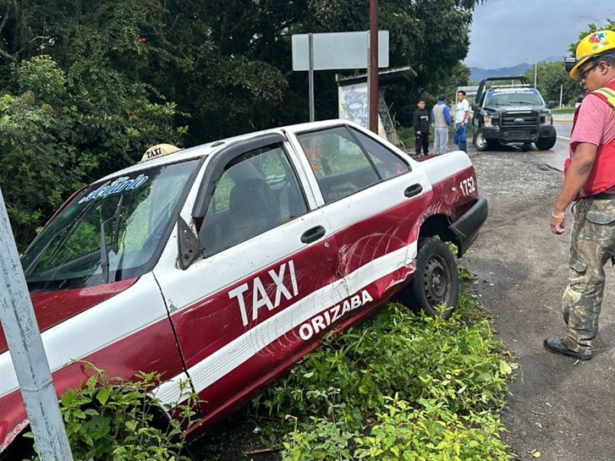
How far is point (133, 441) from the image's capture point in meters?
2.02

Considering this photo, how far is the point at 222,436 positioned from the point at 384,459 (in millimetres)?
1059

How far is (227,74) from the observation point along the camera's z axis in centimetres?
1389

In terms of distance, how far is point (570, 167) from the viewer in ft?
11.3

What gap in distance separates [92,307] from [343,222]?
1.62 m

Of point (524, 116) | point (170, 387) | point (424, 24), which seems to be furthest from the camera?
point (424, 24)

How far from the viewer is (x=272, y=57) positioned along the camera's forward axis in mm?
17798

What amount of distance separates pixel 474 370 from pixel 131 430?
2206 millimetres

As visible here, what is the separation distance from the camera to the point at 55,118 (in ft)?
20.9

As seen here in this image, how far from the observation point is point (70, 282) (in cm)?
248

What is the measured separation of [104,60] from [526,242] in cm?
761

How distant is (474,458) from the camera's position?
2396 millimetres

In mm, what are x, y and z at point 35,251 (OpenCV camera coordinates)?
(-1563, 122, 2894)

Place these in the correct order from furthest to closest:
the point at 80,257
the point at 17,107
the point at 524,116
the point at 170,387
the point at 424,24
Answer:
the point at 424,24 → the point at 524,116 → the point at 17,107 → the point at 80,257 → the point at 170,387

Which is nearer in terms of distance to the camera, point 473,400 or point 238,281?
point 238,281

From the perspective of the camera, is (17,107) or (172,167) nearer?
(172,167)

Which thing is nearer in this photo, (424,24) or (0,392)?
(0,392)

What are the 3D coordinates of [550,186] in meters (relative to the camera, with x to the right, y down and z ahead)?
(4.74, -0.86, 9.82)

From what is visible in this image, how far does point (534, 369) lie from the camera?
362 cm

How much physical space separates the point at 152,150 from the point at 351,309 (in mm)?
1882

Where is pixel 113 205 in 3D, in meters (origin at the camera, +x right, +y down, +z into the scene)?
(-1.09, -0.14, 2.84)

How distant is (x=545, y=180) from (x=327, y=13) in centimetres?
787

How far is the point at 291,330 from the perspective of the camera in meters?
2.81
